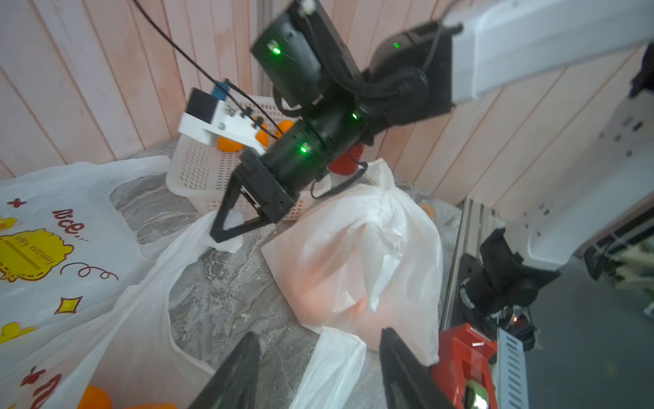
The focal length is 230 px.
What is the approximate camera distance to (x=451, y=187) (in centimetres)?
65.4

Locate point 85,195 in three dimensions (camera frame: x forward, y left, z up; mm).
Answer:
(399, 412, 23)

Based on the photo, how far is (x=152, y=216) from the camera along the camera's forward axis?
1.367 ft

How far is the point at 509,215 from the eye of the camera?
0.613m

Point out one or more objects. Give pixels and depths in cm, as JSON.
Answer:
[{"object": "knot", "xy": [382, 198], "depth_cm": 29.8}]

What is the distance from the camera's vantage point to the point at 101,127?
473 millimetres

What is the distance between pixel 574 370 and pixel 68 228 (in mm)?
831

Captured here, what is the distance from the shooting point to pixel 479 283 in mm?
389

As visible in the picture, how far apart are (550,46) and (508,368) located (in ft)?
1.353

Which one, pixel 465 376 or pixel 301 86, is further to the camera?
pixel 465 376

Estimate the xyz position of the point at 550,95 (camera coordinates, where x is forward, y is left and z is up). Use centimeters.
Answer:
(46.1, -46.2, 21.4)

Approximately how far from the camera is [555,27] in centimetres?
16.2

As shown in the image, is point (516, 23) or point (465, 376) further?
point (465, 376)

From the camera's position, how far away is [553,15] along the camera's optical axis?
0.159m

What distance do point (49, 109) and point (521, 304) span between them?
0.844 meters

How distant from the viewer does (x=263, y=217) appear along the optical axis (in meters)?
0.242

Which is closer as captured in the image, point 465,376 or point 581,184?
point 581,184

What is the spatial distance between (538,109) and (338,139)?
524 millimetres
